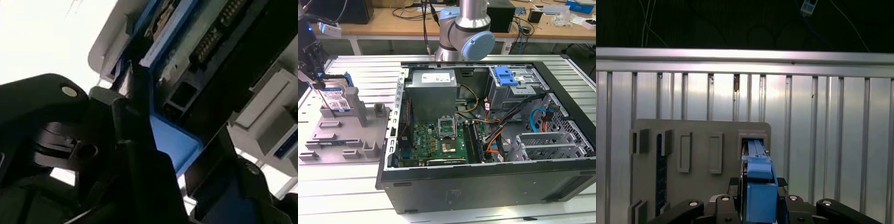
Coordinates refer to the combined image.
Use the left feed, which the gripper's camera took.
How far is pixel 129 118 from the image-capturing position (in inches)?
4.28

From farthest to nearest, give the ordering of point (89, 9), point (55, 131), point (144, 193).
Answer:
point (89, 9)
point (55, 131)
point (144, 193)

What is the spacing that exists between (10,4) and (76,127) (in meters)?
0.19

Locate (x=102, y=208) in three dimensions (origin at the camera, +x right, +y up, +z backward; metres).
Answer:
(-0.010, -0.021, -0.082)

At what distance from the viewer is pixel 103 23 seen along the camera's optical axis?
26.7cm

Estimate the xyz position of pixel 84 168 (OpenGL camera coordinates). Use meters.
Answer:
(-0.019, -0.016, -0.108)

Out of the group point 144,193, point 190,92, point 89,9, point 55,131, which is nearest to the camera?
point 144,193

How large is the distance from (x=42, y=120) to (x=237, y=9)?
0.07 meters

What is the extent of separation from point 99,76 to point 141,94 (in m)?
0.17

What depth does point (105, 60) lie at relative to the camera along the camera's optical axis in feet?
0.86

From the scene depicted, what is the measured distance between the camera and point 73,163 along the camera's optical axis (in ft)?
0.35

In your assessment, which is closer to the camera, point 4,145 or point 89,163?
point 4,145

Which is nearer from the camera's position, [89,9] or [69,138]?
[69,138]

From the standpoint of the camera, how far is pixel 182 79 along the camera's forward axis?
0.13 metres

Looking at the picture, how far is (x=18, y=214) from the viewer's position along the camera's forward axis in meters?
1.33

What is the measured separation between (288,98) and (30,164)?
235 millimetres

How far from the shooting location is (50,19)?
0.870ft

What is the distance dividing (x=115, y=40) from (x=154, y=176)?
0.603ft

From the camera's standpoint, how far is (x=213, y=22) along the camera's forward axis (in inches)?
4.84

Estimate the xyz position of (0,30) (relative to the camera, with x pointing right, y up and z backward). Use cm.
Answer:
(-10.6, 5.8, -26.8)

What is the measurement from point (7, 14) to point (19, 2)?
13 mm

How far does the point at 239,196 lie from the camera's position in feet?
0.35
